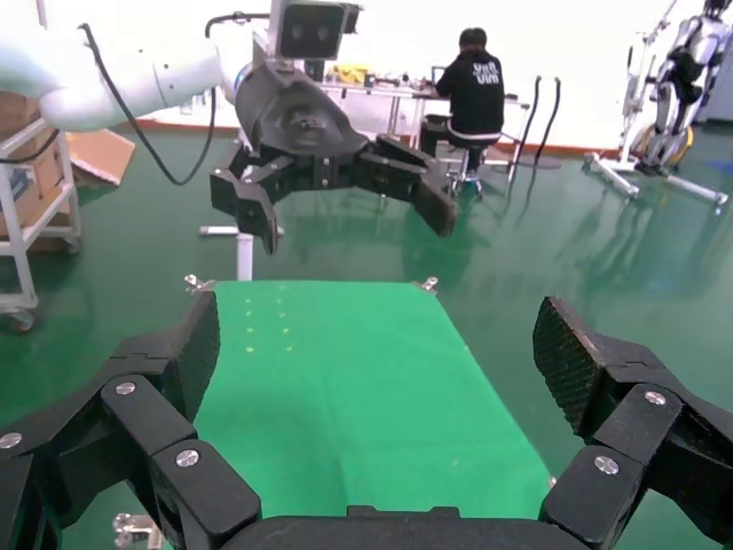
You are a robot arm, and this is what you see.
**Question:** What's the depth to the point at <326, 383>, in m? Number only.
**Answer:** 0.897

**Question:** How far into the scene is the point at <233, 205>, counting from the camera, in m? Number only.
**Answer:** 0.280

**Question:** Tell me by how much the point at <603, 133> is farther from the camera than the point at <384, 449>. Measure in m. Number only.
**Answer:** 3.726

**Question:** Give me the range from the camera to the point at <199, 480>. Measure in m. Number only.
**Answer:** 0.076

